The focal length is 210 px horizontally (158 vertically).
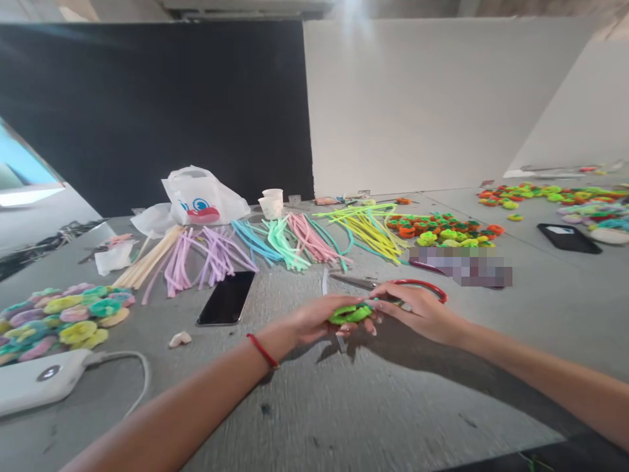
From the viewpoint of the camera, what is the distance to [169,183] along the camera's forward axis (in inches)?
23.62

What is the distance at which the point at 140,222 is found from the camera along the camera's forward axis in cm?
70.5

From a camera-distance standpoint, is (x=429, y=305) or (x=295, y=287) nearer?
(x=429, y=305)

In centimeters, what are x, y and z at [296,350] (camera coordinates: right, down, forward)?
(-2.6, 21.5, 29.2)

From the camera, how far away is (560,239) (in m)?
0.519

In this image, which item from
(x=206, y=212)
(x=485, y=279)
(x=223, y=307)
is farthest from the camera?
(x=206, y=212)

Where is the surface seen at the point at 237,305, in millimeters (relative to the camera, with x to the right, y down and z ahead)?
(-135, 162, 363)

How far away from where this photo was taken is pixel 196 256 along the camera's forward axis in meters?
0.534

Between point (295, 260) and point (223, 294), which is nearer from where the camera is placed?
point (223, 294)

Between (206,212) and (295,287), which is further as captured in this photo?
(206,212)

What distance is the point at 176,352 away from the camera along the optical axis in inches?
11.96

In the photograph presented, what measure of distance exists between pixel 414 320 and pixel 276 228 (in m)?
0.454

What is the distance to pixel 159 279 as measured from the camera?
1.489 feet

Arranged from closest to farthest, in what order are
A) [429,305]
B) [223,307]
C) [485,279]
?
[429,305] → [223,307] → [485,279]

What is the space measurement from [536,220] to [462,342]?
2.194 feet

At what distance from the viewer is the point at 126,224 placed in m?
0.719

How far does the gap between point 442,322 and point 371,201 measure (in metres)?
0.615

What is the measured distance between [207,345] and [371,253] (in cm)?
38.9

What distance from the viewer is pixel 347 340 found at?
0.300 metres

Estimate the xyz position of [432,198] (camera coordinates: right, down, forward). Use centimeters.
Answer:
(46.2, -19.3, 80.7)

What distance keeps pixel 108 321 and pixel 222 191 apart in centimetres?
50.4

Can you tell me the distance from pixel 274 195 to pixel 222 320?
54.1cm

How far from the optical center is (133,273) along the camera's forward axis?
0.472 metres
